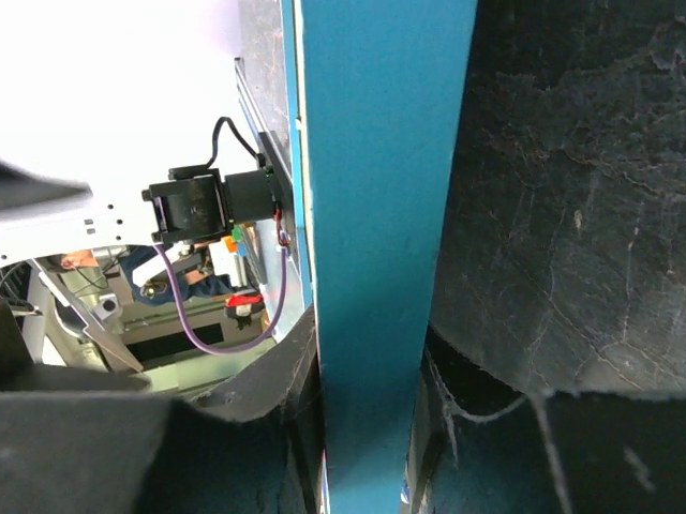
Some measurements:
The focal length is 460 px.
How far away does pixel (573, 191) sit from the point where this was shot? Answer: 14 cm or so.
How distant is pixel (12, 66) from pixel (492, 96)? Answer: Somewhere around 75 cm.
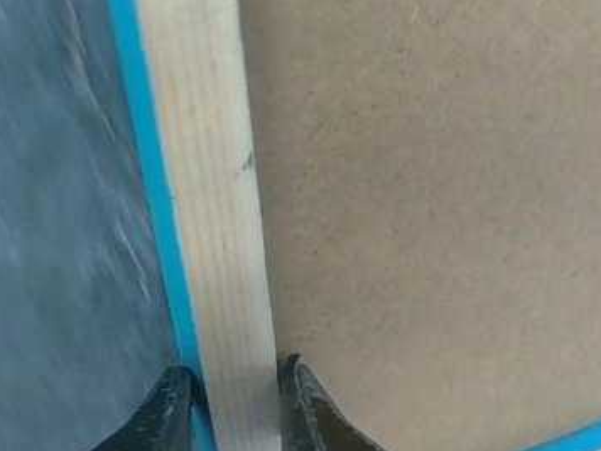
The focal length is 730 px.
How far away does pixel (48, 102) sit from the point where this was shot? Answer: 12 cm or so.
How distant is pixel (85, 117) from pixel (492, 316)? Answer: Somewhere around 11 cm.
